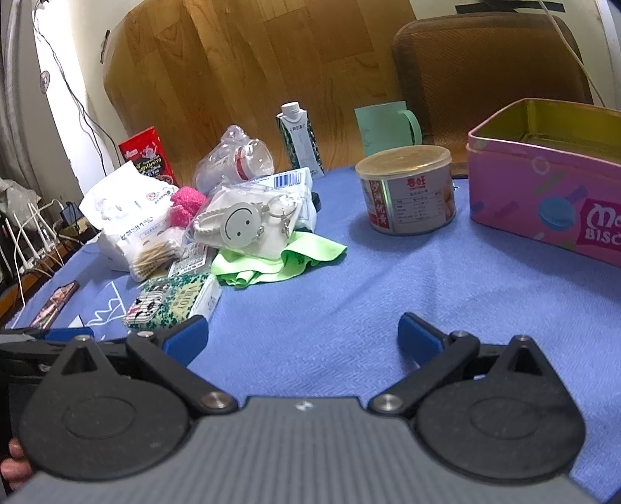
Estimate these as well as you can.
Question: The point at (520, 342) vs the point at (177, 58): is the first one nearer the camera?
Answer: yes

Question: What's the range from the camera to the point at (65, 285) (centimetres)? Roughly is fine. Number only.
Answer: 37

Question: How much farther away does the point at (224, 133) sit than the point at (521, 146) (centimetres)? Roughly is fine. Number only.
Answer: 40

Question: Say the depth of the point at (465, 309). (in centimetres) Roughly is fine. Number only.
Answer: 13

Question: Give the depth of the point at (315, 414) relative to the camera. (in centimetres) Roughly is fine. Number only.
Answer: 5

